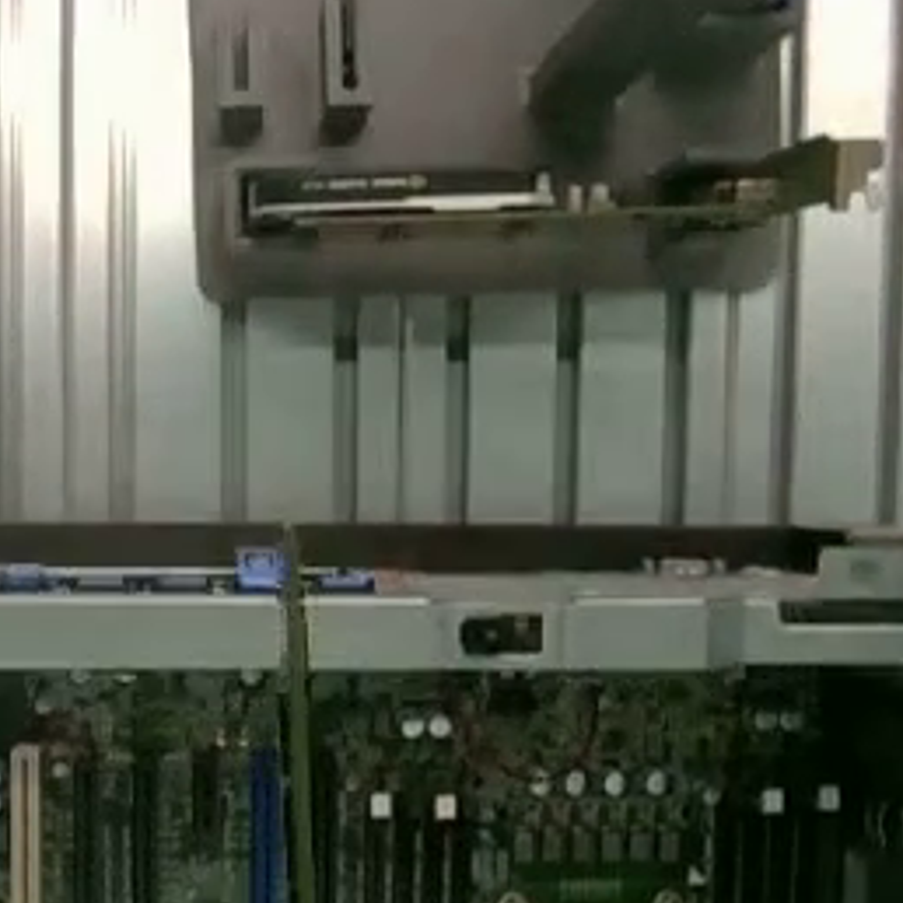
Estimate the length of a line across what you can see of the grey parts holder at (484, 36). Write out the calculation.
Physical span ≈ 19.5 cm
Opposite edges: (193, 27), (788, 18)
Span in pixels = √((788 − 193)² + (27 − 18)²) = 595 px
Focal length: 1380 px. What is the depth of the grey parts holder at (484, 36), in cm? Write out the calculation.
Depth = focal length × physical span / span in pixels = 1380 × 19.5 / 595 = 45.2 cm
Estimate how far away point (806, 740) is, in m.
0.49
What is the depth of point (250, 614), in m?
0.32
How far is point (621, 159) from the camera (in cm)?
47.7
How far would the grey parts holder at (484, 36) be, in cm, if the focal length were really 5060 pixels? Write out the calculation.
Depth = focal length × physical span / span in pixels = 5060 × 19.5 / 595 = 165.8 cm
